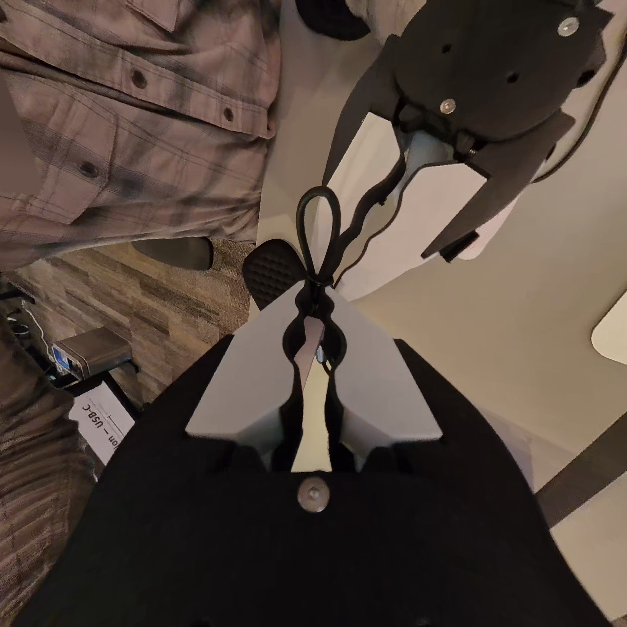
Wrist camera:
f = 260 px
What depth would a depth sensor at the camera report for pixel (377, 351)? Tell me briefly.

8.9 centimeters, roughly.

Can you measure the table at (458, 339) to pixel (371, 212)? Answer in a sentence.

It comes to 22.1 centimeters.

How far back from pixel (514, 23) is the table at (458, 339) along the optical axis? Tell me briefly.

By about 28.1 centimeters.

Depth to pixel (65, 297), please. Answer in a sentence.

The camera is 265.6 centimeters from pixel (65, 297).

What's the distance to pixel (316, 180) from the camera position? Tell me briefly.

Roughly 39.8 centimeters.

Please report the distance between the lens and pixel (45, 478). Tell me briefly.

Close to 18.7 centimeters.

